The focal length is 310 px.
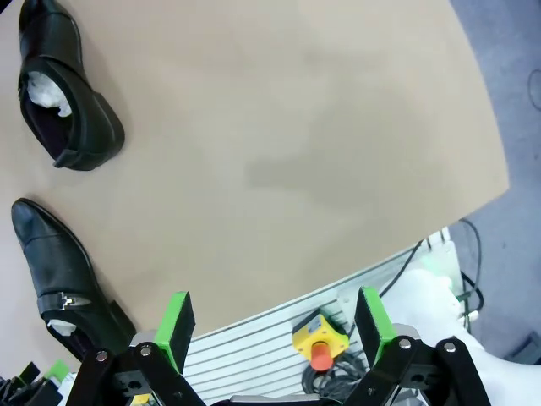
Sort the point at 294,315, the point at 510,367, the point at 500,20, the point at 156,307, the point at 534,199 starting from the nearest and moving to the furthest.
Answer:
the point at 510,367 < the point at 156,307 < the point at 294,315 < the point at 500,20 < the point at 534,199

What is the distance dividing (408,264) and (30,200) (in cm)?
62.6

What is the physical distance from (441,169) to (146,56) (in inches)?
14.63

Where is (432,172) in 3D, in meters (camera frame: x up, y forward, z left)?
(0.044, 0.333, -0.196)

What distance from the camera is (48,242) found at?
0.330 m

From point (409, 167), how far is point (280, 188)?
15.5cm

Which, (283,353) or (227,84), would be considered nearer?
(227,84)

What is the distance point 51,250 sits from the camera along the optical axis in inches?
12.98

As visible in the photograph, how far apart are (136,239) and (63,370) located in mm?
209

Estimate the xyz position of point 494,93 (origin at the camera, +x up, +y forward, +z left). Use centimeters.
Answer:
(54.2, 108.6, -105.4)

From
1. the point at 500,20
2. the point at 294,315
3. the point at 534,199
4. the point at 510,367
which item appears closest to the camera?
the point at 510,367

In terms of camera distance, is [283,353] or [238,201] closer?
[238,201]

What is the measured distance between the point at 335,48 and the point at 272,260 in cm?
25.6

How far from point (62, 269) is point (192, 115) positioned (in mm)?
259

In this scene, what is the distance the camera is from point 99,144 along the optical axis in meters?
0.270

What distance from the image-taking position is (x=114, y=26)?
0.284 metres

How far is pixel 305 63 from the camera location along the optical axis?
0.986 feet

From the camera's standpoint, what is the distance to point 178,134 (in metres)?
0.325

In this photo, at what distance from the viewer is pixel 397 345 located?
88 millimetres

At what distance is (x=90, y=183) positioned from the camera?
13.52 inches

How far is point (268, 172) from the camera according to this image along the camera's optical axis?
0.338 metres

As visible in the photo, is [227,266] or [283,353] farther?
[283,353]

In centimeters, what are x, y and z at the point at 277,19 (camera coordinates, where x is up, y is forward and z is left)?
(20.4, 28.5, -0.8)
